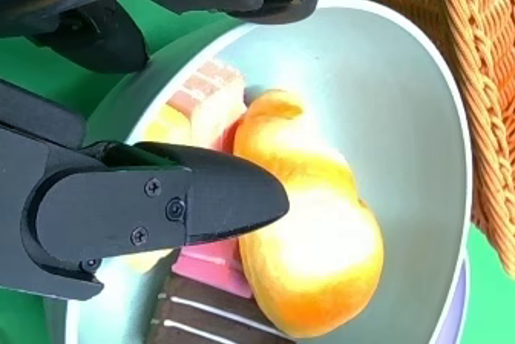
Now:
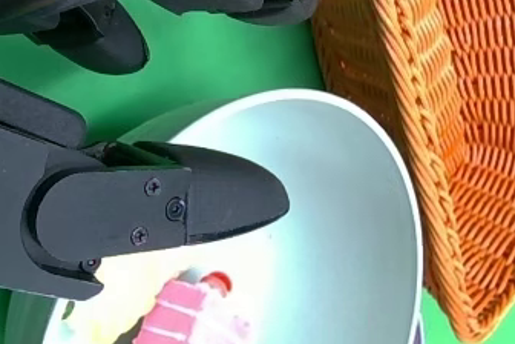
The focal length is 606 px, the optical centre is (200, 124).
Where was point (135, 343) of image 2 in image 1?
[175, 268]
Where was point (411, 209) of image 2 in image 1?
[463, 134]
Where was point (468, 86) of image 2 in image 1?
out of view
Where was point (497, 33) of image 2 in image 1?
out of view
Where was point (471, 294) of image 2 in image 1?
out of view
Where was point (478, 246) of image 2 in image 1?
out of view
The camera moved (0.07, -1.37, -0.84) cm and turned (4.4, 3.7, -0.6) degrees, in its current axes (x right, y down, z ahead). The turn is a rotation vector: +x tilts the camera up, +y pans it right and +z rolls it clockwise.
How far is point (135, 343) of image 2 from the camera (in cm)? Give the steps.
In image 1: (175, 268)
Lens distortion: small
With the camera's turn undone = (175, 268) rotated by (-4.4, -3.7, 0.6) degrees = (133, 319)
Shift in y = 319 - 343 = -24 px
Pixels from centre = 319 - 124 = 195 px
Depth = (focal length * move down - pixels from centre * move ahead) / shift = (606 * (-1.37) - 195 * (-0.84)) / (-24) = (-830.22 - (-163.8)) / (-24) = -666.42 / (-24) = 27.8 cm
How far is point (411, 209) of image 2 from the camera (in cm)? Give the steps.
In image 1: (463, 134)
Lens distortion: small
With the camera's turn undone = (463, 134) rotated by (-4.4, -3.7, 0.6) degrees = (418, 182)
Shift in y = 182 - 209 = -27 px
Pixels from centre = 182 - 124 = 58 px
Depth = (focal length * move down - pixels from centre * move ahead) / shift = (606 * (-1.37) - 58 * (-0.84)) / (-27) = (-830.22 - (-48.72)) / (-27) = -781.5 / (-27) = 28.9 cm
